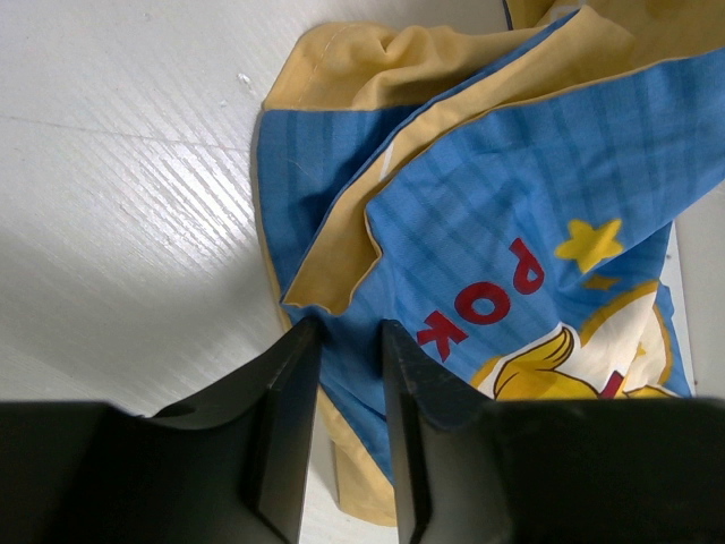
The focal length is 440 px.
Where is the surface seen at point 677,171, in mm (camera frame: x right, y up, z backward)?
(111, 38, -155)

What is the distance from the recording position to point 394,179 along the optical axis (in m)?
0.148

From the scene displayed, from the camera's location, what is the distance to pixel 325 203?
15.1 centimetres

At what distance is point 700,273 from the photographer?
0.497m

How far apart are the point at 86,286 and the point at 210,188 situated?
46mm

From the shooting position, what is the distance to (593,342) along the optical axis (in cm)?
18.2

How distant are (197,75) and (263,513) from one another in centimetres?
12.2

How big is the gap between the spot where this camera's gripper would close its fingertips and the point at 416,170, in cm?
5.7

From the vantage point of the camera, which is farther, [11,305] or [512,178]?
[512,178]

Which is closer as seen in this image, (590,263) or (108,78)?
(108,78)

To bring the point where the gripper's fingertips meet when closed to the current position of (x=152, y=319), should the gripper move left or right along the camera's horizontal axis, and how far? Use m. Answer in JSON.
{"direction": "left", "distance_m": 0.060}

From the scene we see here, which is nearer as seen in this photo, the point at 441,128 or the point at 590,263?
the point at 441,128

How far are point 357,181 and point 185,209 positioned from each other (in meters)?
0.055

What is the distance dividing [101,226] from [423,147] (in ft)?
0.330

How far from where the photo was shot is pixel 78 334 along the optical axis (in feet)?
0.409

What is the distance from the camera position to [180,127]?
0.132 m

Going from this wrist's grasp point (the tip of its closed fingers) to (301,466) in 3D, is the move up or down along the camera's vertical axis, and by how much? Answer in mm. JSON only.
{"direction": "down", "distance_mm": 32}

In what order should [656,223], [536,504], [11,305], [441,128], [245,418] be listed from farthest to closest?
[656,223]
[441,128]
[11,305]
[245,418]
[536,504]

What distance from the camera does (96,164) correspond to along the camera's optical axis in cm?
12.0

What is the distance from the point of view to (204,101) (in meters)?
0.135

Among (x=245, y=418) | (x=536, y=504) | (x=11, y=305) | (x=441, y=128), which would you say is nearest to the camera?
(x=536, y=504)

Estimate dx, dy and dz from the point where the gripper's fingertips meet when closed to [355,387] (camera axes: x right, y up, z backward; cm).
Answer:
(0.2, -2.2, -0.7)

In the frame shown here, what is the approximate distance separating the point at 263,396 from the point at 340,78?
114 mm

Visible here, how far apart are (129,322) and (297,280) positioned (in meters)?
0.052

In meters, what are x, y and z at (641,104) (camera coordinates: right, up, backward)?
(0.085, 0.054, -0.136)

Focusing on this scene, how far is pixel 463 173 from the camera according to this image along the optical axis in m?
0.158

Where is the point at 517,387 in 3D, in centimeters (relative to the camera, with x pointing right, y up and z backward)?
(6.6, -4.7, -19.2)
